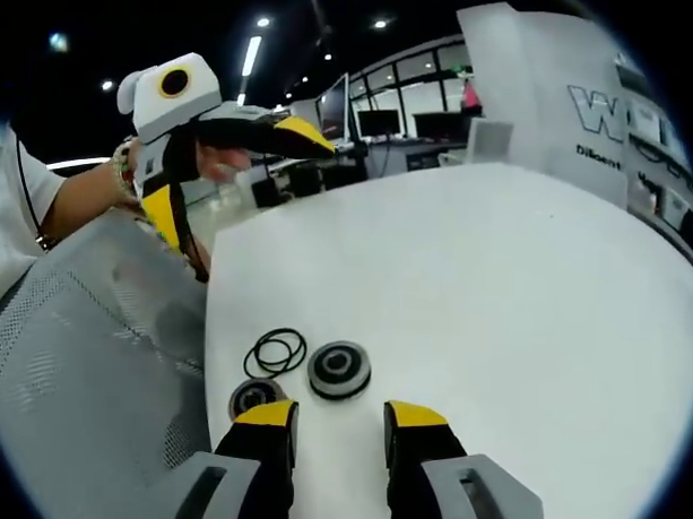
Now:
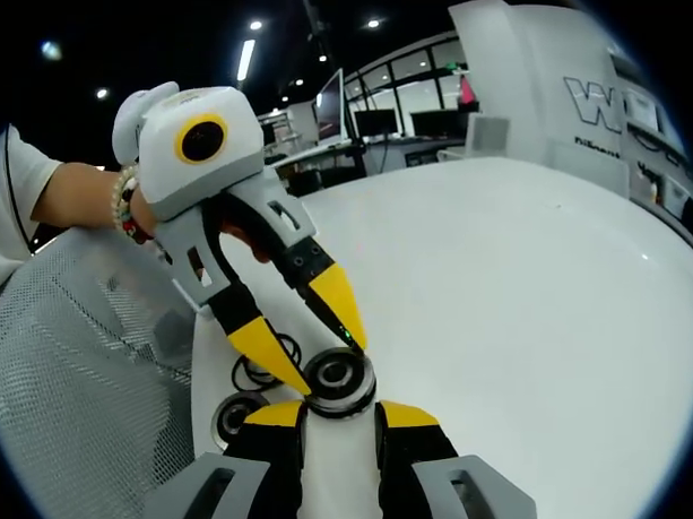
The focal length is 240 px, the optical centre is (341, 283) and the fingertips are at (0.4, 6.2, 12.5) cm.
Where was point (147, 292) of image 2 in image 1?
[150, 284]
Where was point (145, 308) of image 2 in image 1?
[147, 299]
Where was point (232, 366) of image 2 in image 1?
[244, 355]
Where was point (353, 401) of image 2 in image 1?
[353, 386]
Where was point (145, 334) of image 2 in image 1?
[148, 325]
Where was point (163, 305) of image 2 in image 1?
[166, 297]
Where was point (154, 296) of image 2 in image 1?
[157, 288]
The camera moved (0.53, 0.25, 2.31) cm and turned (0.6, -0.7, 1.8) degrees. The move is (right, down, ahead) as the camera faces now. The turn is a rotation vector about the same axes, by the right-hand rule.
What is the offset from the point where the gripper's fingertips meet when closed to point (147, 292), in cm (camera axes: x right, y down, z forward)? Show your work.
In image 1: (150, 284)
Lens distortion: too large to triangulate
Estimated depth ≈ 21.5 cm
Right of the camera ≈ -22.9 cm
Down from the camera ≈ 1.0 cm
From the fingertips = (right, down, depth) - fingertips = (-22.9, 1.0, 21.5) - (0.4, 6.2, 12.5) = (-23.3, -5.2, 9.0) cm
Is that point where the fingertips would close? no
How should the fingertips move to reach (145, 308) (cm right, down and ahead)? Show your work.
In image 1: (147, 299)
Lens distortion: too large to triangulate
Estimated depth ≈ 20.1 cm
Right of the camera ≈ -22.0 cm
Down from the camera ≈ 2.7 cm
From the fingertips = (right, down, depth) - fingertips = (-22.0, 2.7, 20.1) - (0.4, 6.2, 12.5) = (-22.4, -3.5, 7.6) cm
Is that point where the fingertips would close? no
